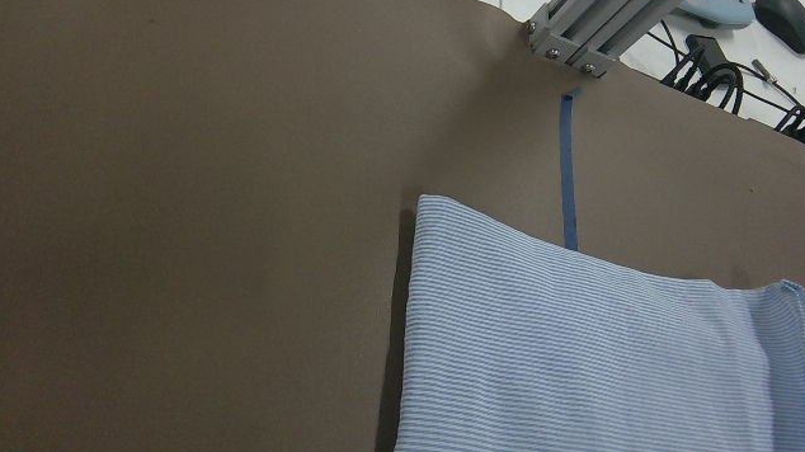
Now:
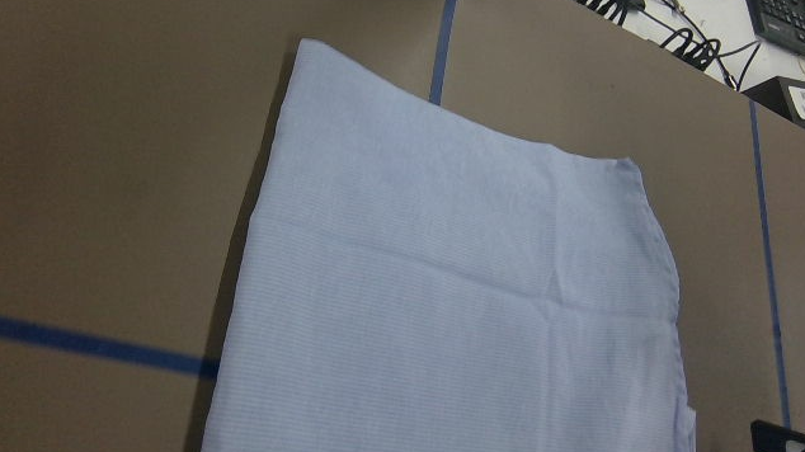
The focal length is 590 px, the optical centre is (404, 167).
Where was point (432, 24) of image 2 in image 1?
[553, 149]
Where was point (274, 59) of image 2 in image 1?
[390, 223]
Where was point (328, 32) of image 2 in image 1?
[444, 178]
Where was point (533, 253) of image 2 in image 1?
[725, 432]
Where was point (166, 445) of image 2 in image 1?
out of view
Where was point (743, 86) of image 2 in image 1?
out of view
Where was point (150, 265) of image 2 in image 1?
out of view
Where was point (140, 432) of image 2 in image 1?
out of view
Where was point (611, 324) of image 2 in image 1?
out of view
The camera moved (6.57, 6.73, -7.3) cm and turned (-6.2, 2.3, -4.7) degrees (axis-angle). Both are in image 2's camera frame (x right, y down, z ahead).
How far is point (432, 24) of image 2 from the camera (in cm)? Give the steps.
In image 1: (553, 149)
Lens distortion: small
With the camera's turn undone = (553, 149) rotated by (6.2, -2.3, 4.7) degrees = (533, 97)
Parallax in x = 533 − 432 = 101 px
Pixels from centre = 533 − 404 = 129 px
Depth = (focal length × move right − pixels from centre × move ahead) / parallax = (590 × 6.57 − 129 × (-7.3)) / 101 = (3876.3 − (-941.7)) / 101 = 4818 / 101 = 47.7 cm
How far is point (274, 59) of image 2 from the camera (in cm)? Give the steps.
In image 1: (390, 223)
Lens distortion: small
With the camera's turn undone = (390, 223) rotated by (6.2, -2.3, 4.7) degrees = (364, 157)
Parallax in y = 157 − 59 = 98 px
Pixels from centre = 157 − 167 = -10 px
Depth = (focal length × move down − pixels from centre × move ahead) / parallax = (590 × 6.73 − (-10) × (-7.3)) / 98 = (3970.7 − 73) / 98 = 3897.7 / 98 = 39.8 cm
